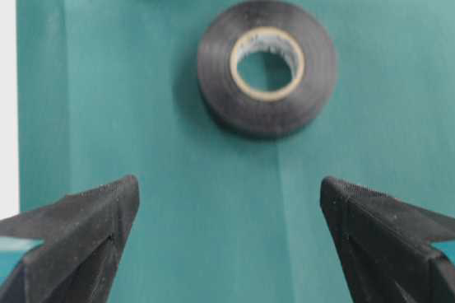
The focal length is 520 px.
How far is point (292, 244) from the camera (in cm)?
25.9
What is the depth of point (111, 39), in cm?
28.2
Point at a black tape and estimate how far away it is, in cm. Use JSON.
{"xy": [253, 117], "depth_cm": 25.6}
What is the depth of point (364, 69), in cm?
28.2
